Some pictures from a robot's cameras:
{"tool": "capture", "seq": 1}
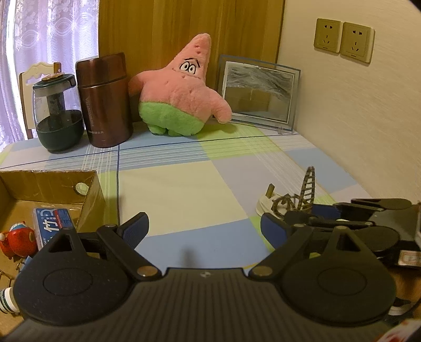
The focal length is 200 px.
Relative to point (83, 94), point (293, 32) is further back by 10.2cm.
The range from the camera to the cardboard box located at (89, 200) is 19.9cm.
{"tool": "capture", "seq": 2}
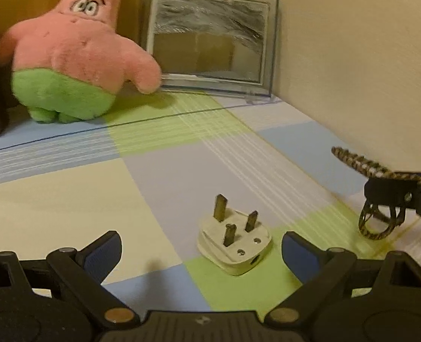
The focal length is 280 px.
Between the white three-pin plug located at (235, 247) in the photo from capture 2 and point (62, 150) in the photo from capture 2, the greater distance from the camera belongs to point (62, 150) in the photo from capture 2.
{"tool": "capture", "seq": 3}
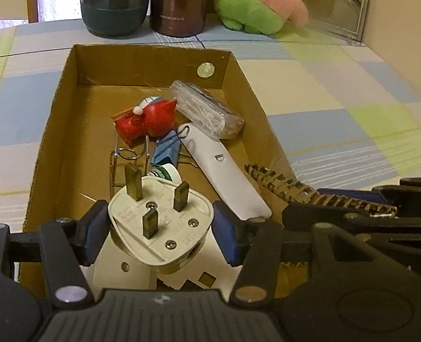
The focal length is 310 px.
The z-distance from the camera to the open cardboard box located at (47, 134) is 23.3cm.
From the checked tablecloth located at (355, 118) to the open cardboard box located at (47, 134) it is 43.6cm.
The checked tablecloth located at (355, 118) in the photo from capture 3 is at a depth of 45.1cm.
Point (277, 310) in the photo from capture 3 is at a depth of 6.2cm.
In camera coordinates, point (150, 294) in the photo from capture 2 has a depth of 17.3cm.
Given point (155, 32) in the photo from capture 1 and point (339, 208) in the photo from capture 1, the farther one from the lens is point (155, 32) in the photo from capture 1.
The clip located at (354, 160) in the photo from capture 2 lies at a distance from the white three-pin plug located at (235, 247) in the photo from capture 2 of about 10.8cm.
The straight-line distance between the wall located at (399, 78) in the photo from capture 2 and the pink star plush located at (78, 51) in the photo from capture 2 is 38.5cm.
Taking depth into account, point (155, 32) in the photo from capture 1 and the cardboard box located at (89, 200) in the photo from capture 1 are 39.3cm apart.
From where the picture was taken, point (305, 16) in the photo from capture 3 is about 57.4cm away.
